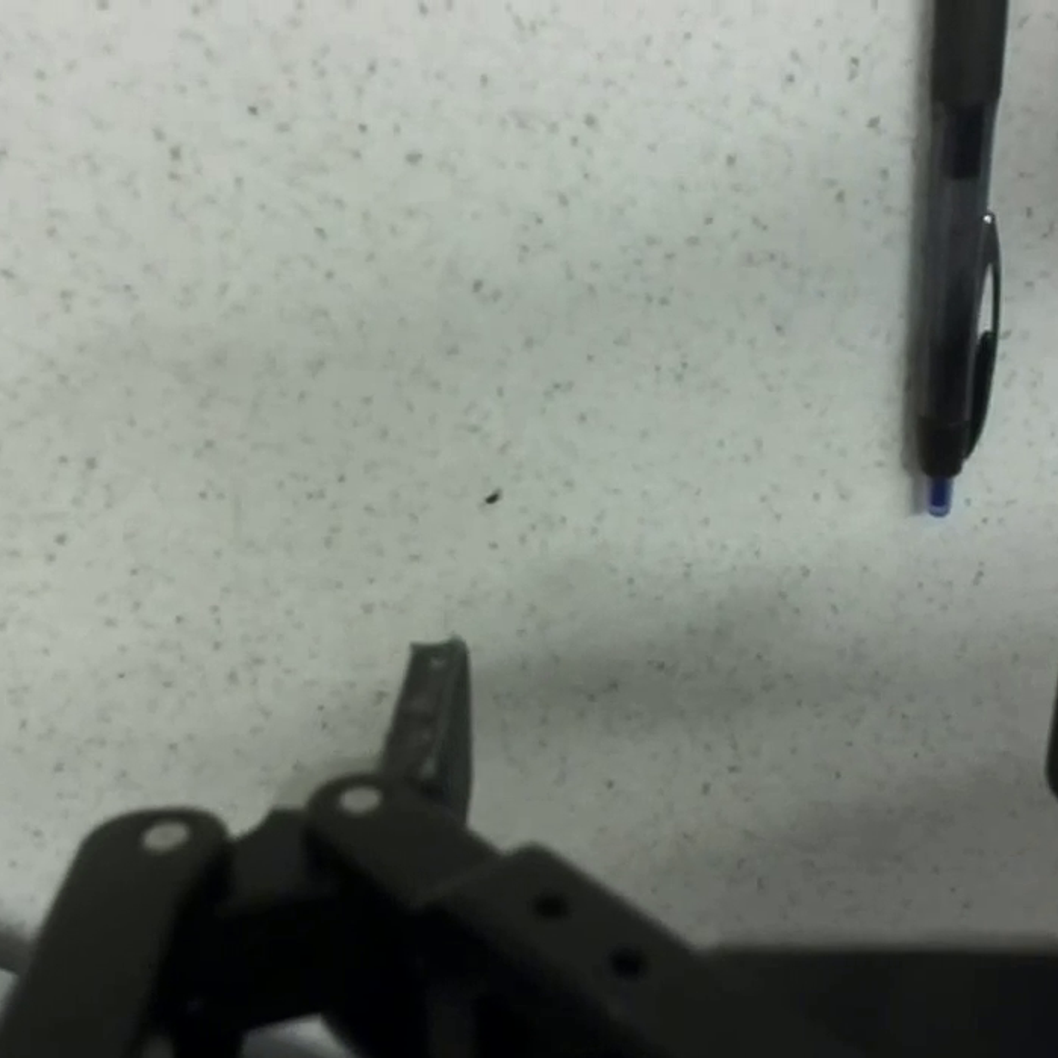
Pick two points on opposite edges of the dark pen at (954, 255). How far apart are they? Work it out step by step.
Real size ≈ 1.7 cm
Opposite edges: (915, 254), (998, 258)
Size in pixels = √((998 − 915)² + (258 − 254)²) = 83 px
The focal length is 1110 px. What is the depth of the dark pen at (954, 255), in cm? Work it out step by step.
Depth = focal length × real size / size in pixels = 1110 × 1.7 / 83 = 22.7 cm
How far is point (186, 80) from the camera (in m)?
0.176
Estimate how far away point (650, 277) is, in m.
0.204
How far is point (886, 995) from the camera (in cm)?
9.0
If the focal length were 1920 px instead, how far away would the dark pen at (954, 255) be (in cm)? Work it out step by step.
Depth = focal length × real size / size in pixels = 1920 × 1.7 / 83 = 39.3 cm
